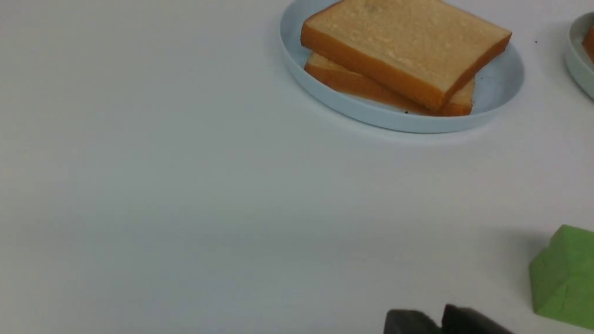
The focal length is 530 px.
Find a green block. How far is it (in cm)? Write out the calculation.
Position in the image: (567, 277)
Edge pixels: (563, 225), (563, 322)
Apparent size = 322 - 225 = 97 px
Real size ≈ 4.8 cm
Distance from the camera = focal length * real size / apparent size = 530 * 4.8 / 97 = 26.2 cm
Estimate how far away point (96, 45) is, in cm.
39.1
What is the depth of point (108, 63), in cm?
37.6
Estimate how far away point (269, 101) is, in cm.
36.3
